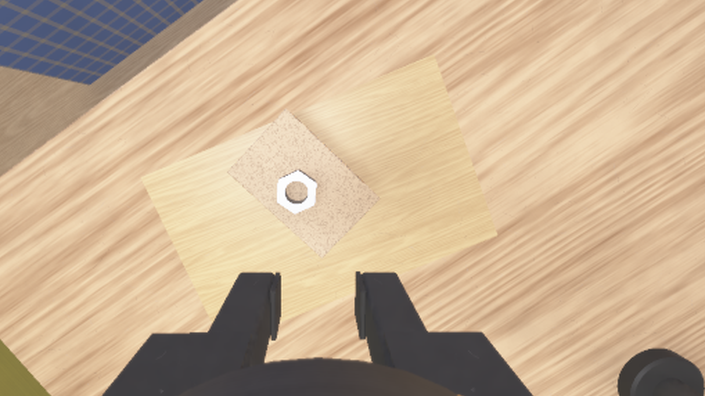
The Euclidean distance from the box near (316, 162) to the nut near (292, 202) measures 4 centimetres.
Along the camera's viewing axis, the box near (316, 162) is 32 centimetres out.
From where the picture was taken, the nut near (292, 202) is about 31 centimetres away.
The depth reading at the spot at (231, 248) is 41 centimetres.
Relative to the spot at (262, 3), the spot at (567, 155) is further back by 6 centimetres.
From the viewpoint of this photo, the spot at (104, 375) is 43 centimetres away.
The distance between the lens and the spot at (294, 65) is 39 centimetres.
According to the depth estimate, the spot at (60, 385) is 42 centimetres from the camera.
